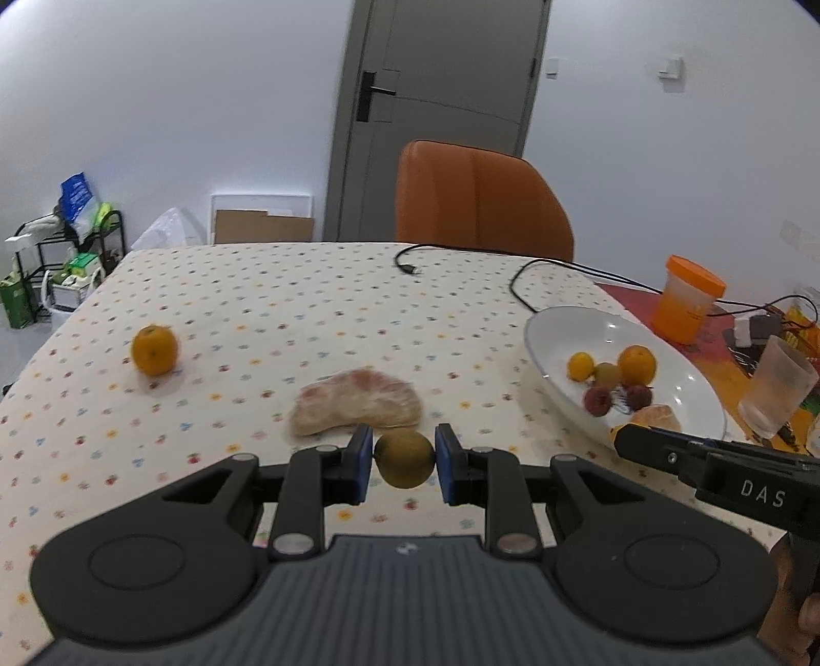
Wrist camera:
If the orange located at x=155, y=348 and the greenish-brown fruit located at x=405, y=456 are sorted by x with reverse=True, which ends up last, the greenish-brown fruit located at x=405, y=456 or the orange located at x=155, y=348?
the orange
Which side edge of the image, left or right, would the orange located at x=155, y=348 reach if pushed sideways along the longest route out?
right
